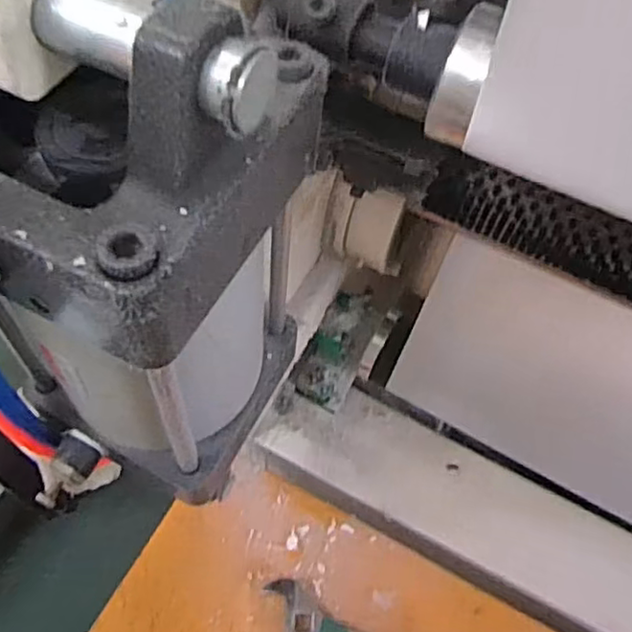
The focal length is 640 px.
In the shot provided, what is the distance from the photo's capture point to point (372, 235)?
69.4cm

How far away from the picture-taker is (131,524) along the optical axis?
1.11 meters

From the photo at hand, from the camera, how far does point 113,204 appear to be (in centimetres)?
21.6

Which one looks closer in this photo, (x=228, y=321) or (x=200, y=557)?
(x=228, y=321)

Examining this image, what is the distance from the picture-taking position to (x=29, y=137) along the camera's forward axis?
0.25m

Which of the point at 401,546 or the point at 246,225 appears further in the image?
the point at 401,546

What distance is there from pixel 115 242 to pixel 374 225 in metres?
0.51

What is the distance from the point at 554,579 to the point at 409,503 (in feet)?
0.67

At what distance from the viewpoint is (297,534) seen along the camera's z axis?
778mm

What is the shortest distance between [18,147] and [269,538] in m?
0.62

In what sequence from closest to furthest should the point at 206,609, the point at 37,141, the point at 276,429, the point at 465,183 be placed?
the point at 37,141
the point at 465,183
the point at 206,609
the point at 276,429

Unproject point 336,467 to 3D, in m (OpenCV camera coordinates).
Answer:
(0.027, 0.209, 0.896)

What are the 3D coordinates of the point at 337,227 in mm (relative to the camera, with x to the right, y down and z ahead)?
(23, -98, 703)

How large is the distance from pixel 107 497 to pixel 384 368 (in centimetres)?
56.5

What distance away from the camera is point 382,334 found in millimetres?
825

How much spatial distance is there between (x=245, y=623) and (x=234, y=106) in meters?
0.67

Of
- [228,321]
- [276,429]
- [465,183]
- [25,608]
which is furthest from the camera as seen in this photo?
[25,608]

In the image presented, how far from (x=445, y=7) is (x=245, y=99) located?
0.12 meters

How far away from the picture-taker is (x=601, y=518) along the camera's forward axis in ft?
2.87

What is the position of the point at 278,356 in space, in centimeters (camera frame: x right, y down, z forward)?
(-2.6, 2.8, 44.0)

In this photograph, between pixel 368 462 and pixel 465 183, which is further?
pixel 368 462

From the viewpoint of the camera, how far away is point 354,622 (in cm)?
74.0

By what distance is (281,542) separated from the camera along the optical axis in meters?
0.77
